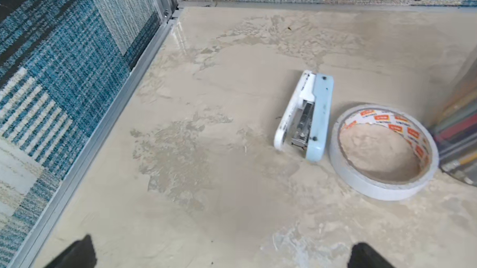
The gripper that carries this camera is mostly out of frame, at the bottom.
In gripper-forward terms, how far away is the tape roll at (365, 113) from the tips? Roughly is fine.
About 7 in.
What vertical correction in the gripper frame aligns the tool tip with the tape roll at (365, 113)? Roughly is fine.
2 in down.
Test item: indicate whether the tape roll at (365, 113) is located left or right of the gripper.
Right.
